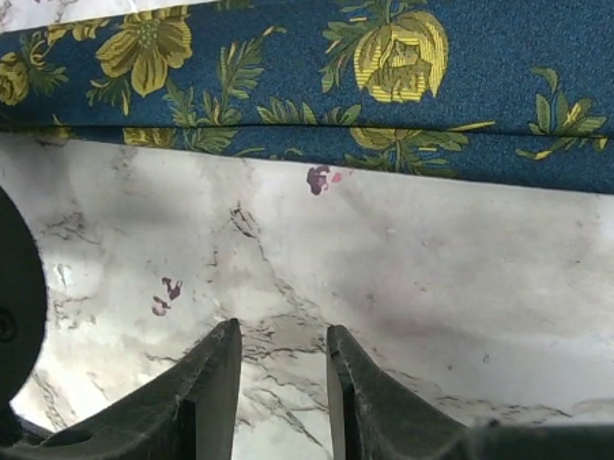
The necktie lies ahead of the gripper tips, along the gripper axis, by 2.6 centimetres.
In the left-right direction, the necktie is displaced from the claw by 6.4 centimetres to the right.
